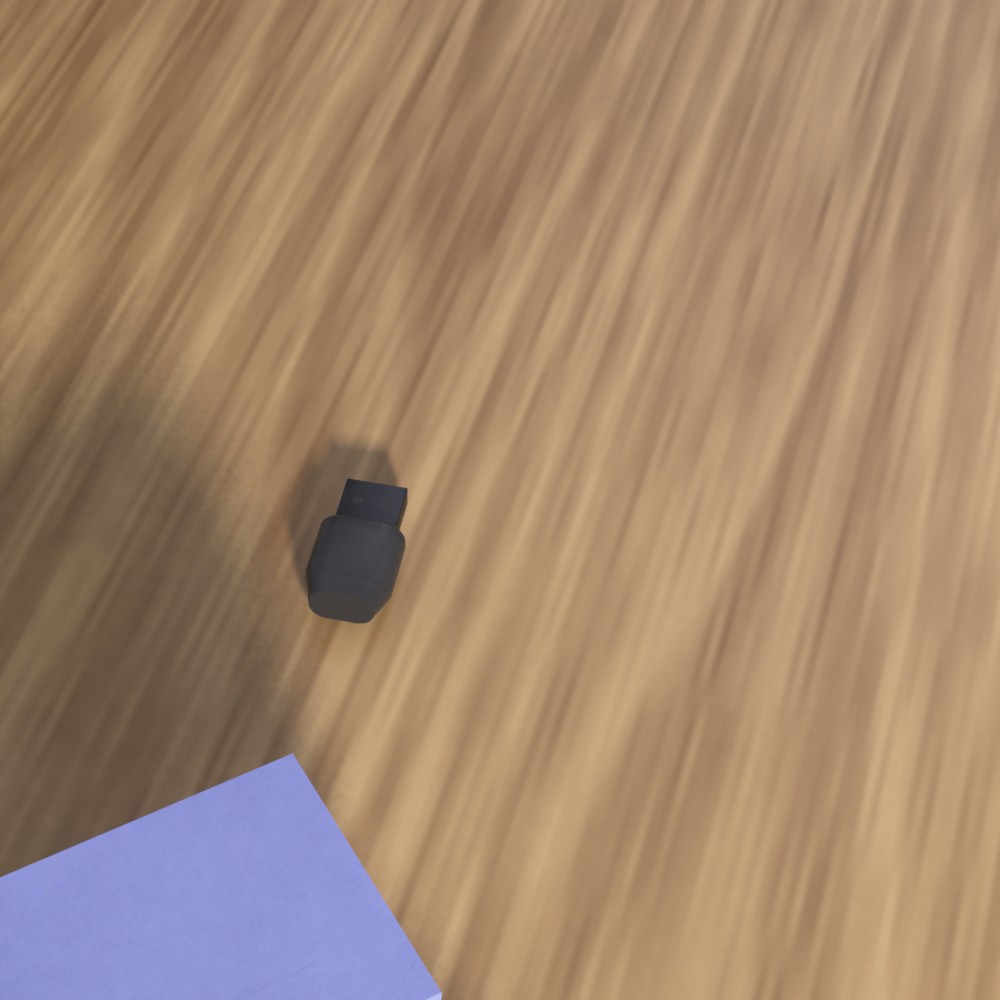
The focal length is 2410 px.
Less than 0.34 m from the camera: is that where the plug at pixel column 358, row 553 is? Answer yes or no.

No

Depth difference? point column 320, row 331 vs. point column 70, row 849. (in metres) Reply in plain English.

0.163 m behind.

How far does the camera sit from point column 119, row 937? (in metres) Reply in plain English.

It's about 0.332 m away.

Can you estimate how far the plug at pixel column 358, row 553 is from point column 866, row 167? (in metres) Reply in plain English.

About 0.169 m.

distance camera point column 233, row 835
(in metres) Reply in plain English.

Approximately 0.344 m.

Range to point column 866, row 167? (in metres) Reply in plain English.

Maybe 0.546 m.

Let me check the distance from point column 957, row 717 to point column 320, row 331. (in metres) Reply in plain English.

It comes to 0.156 m.

